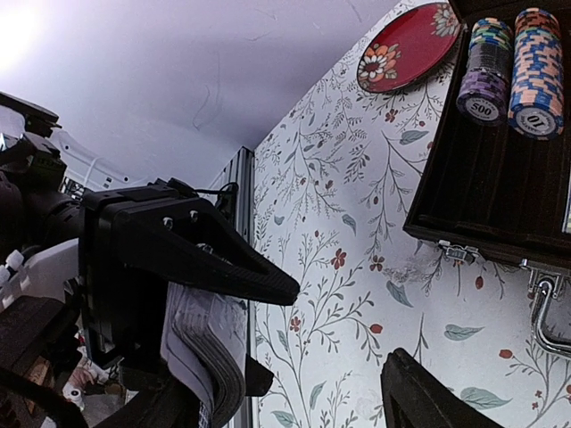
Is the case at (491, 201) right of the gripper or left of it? right
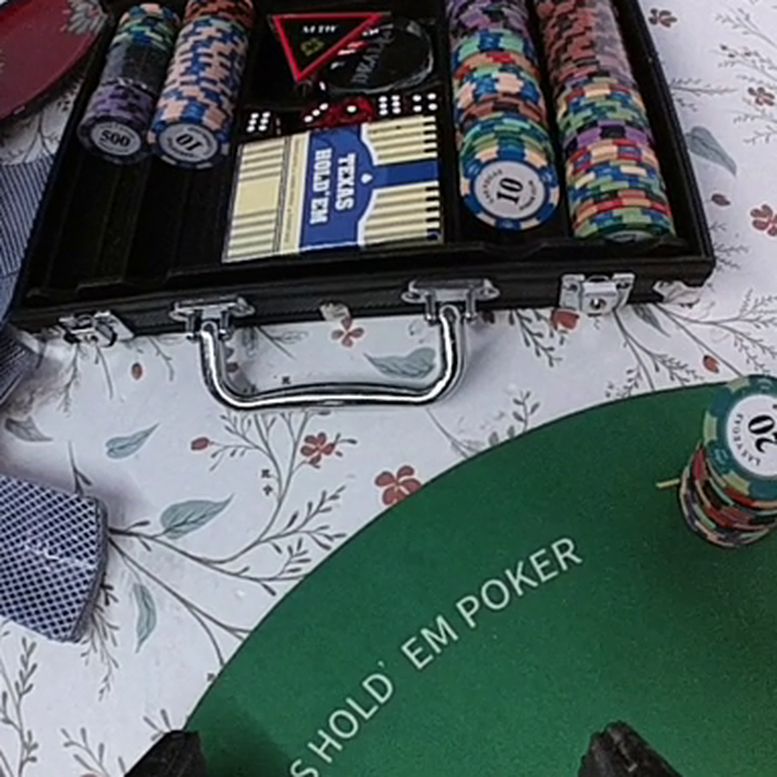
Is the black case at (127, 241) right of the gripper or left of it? left
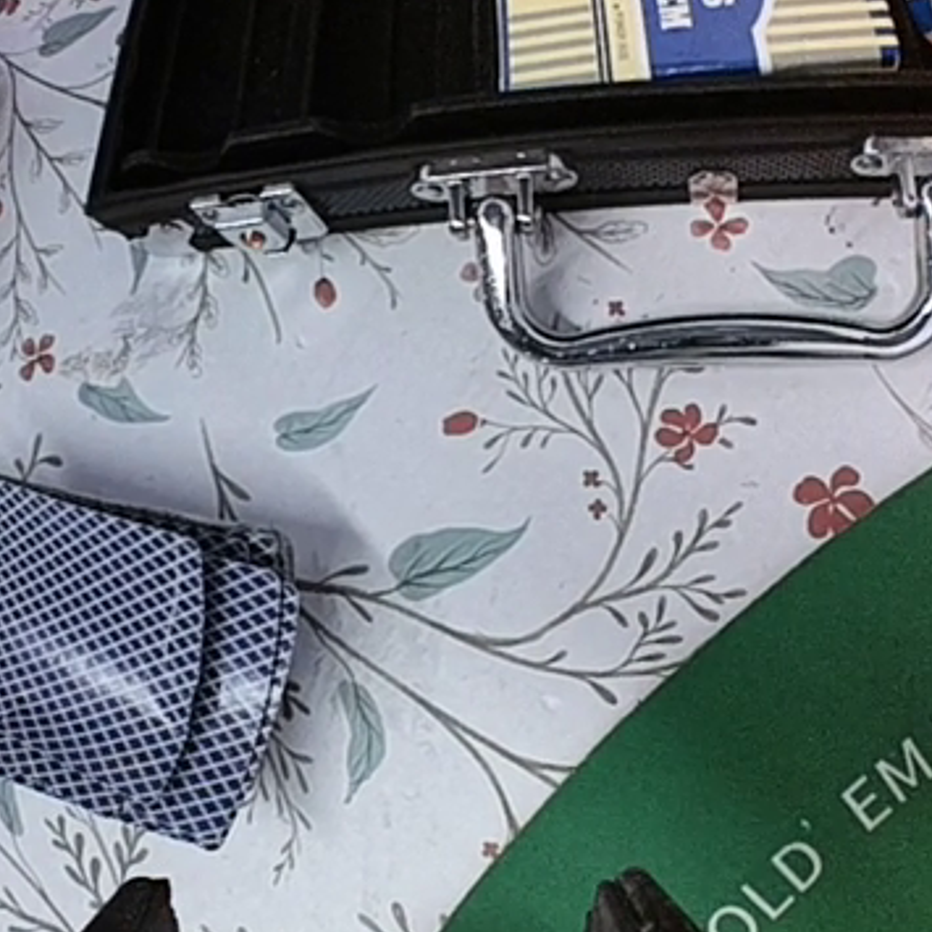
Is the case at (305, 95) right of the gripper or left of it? left
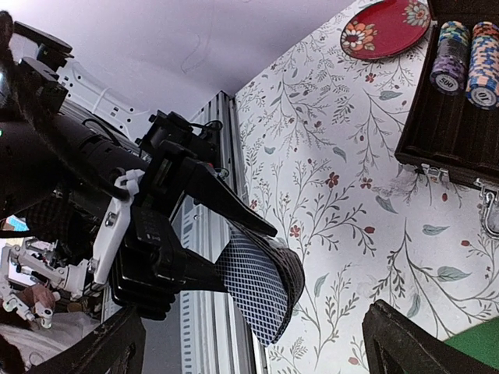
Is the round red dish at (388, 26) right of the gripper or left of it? right
